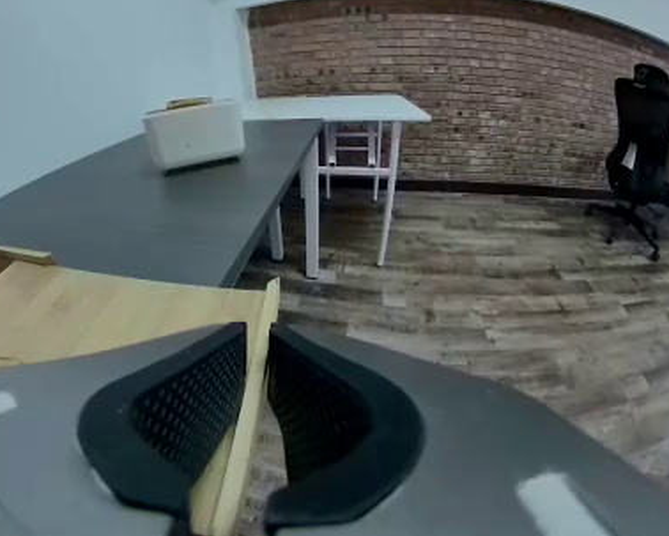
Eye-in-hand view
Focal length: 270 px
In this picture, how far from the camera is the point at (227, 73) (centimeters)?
132.0 centimeters.
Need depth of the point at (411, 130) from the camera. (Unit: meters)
1.735 meters.
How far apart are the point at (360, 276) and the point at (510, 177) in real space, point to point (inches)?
59.5 inches.
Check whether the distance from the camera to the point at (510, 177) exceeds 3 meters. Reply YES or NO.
NO.
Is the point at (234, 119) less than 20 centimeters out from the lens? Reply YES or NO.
NO.
